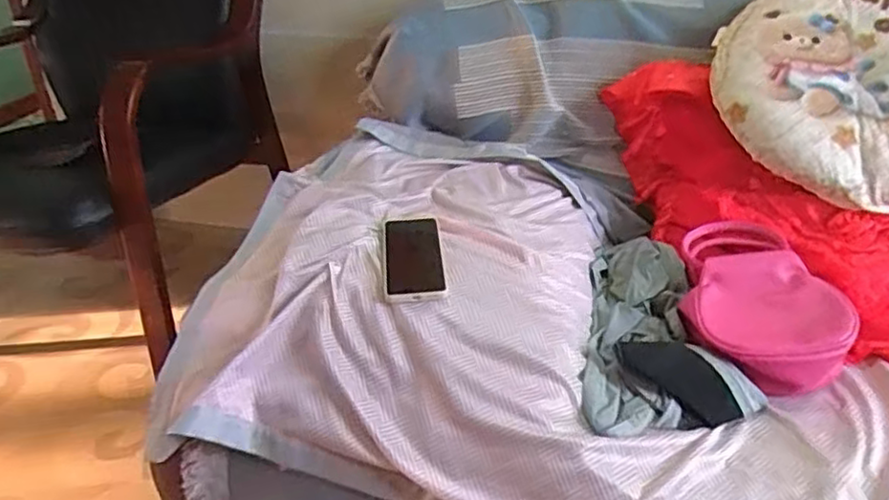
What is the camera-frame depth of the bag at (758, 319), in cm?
86.1
